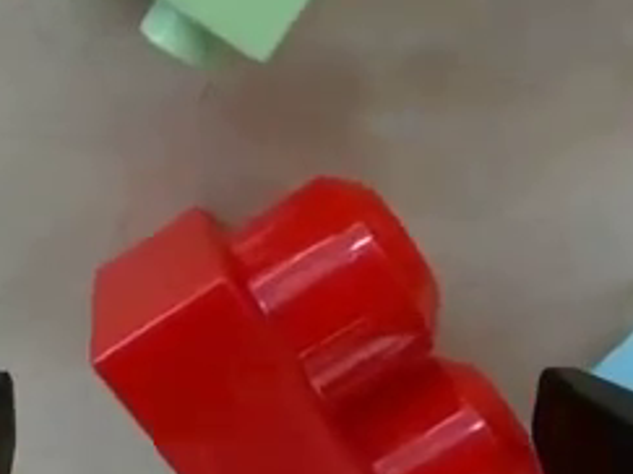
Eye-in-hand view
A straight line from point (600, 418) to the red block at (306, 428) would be 32 millimetres long.
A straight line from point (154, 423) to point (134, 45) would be 50 millimetres long.
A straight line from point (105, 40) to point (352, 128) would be 36 millimetres long.
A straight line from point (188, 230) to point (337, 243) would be 21 millimetres long.
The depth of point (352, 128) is 120 millimetres.
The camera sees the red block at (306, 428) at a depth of 99 millimetres.
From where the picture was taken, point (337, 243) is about 101 millimetres away.
